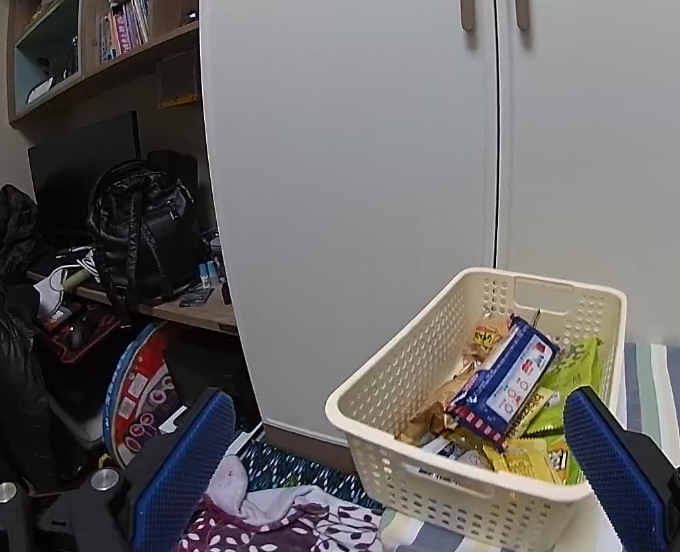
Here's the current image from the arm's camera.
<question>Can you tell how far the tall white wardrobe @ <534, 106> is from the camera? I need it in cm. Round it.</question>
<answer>About 40 cm.</answer>
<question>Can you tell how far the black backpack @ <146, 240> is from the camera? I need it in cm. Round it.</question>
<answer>About 85 cm.</answer>
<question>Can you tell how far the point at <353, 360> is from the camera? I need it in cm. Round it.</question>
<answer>About 66 cm.</answer>
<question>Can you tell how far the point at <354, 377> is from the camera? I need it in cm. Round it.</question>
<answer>About 31 cm.</answer>
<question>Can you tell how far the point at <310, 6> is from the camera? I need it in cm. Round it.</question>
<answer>About 46 cm.</answer>
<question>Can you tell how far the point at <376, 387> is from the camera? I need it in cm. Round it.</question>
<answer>About 33 cm.</answer>
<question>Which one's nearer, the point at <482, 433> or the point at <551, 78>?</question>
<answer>The point at <482, 433>.</answer>
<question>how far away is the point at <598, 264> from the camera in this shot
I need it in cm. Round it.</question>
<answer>About 43 cm.</answer>
